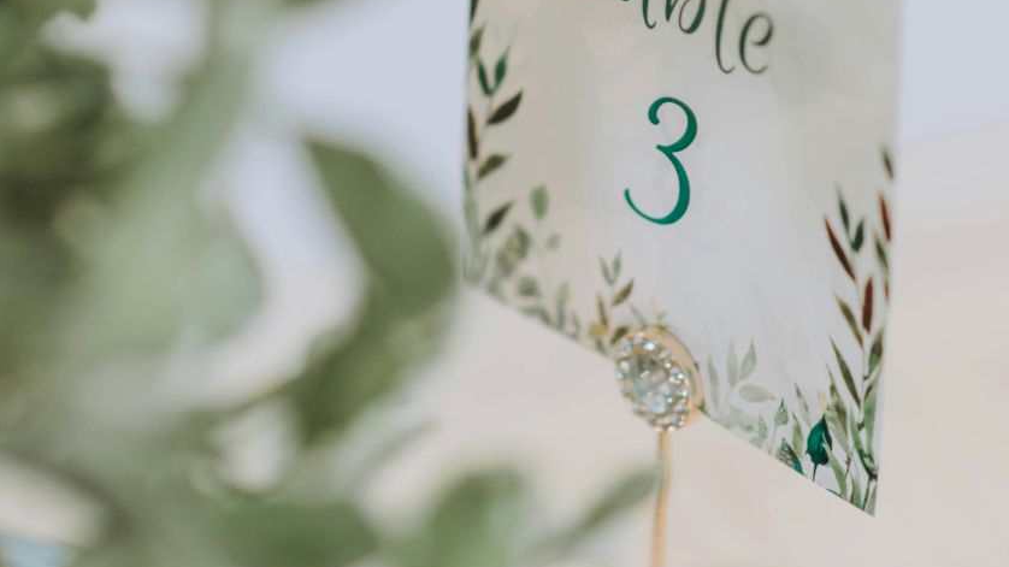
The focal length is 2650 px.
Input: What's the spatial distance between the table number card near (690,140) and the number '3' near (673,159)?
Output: 0.8 cm
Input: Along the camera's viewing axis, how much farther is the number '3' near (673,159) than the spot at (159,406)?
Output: 24.6 cm
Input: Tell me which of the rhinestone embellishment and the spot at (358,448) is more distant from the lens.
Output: the rhinestone embellishment
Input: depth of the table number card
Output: 57.0 cm
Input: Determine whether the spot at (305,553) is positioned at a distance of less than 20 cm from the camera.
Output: no
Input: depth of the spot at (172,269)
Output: 31.6 cm
